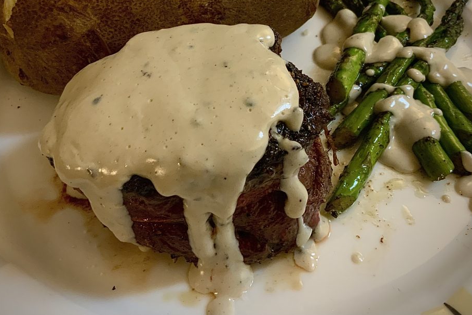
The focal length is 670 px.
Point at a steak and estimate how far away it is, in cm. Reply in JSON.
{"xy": [256, 192], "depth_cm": 20.9}
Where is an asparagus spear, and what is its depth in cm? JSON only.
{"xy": [399, 68], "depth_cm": 27.0}
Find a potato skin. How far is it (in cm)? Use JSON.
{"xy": [154, 7], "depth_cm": 25.2}
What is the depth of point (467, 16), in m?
0.294
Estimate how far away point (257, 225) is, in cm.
21.8
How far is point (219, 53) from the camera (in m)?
0.219
